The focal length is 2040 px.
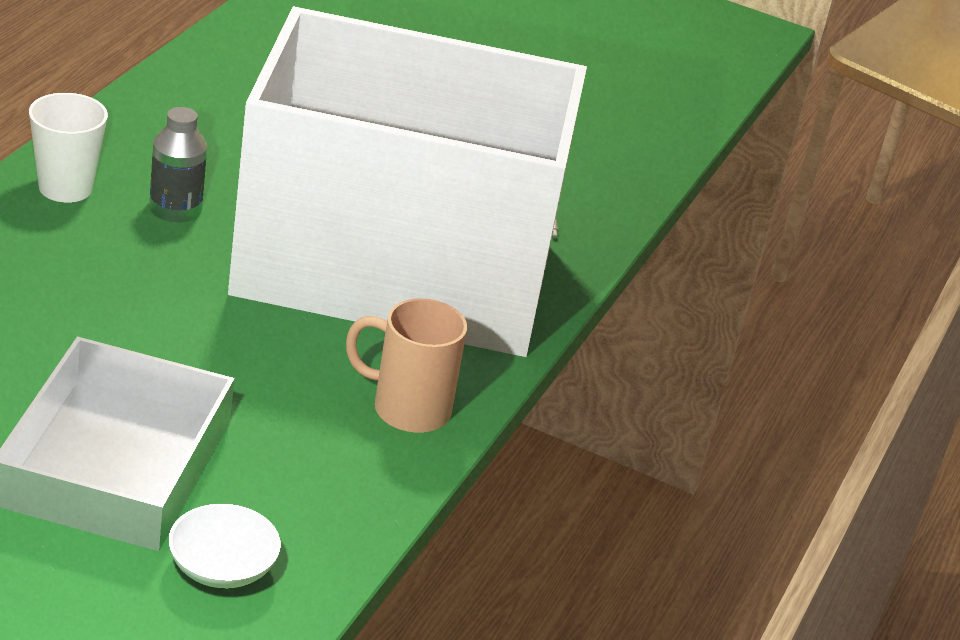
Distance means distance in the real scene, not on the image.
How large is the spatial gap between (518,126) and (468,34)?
47.0cm

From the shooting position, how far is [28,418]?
174.4 cm

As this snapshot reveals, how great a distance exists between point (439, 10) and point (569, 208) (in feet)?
1.456

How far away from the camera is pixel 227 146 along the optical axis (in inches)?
87.52

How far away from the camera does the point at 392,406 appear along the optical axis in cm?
187.0

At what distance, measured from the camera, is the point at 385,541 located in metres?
1.755

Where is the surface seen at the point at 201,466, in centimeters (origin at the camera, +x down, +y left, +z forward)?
(12.8, 24.4, 178.3)

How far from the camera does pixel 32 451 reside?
1.776 m

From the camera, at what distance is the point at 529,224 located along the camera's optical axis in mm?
1909

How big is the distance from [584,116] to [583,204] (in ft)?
0.627

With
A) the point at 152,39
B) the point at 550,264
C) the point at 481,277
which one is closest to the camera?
the point at 481,277

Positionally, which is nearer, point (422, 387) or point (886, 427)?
point (886, 427)

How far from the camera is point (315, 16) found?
79.96 inches

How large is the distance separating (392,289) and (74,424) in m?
0.342

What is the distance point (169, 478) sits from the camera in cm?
177.4

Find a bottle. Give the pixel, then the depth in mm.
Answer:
(178,168), 2054 mm

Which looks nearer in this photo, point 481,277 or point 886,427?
point 886,427

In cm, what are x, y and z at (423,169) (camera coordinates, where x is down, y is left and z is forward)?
(-14.0, 5.2, 189.1)

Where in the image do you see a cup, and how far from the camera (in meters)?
(67, 144), 2.039 meters
